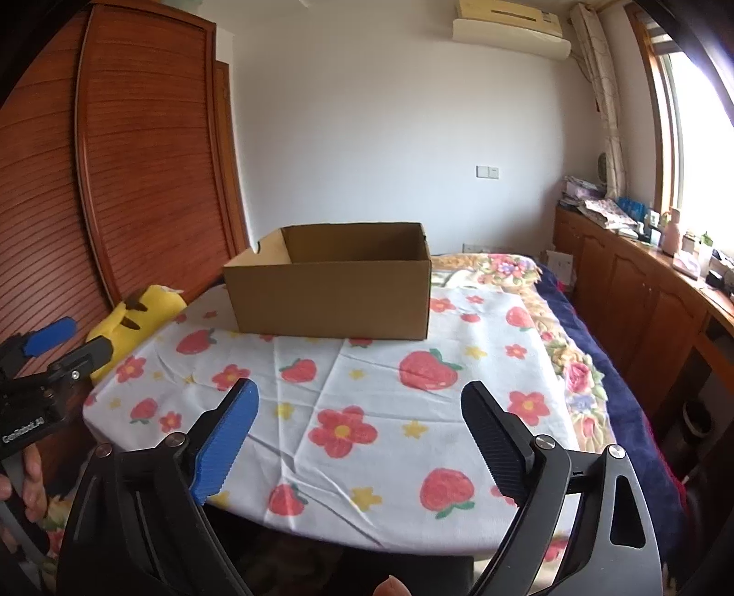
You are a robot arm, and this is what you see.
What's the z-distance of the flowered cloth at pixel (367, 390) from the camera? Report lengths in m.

0.325 meters

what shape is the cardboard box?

it's a rectangular box with an open top.

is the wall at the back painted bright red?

no, it's white.

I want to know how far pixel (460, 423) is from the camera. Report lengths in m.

0.268 meters

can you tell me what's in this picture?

a bedroom with an open cardboard box on a strawberry and flower print cloth, wooden cabinets on both sides, a window on the right, and black gripper jaws in the foreground.

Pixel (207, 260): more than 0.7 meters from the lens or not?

Yes

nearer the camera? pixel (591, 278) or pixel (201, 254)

Pixel (201, 254)

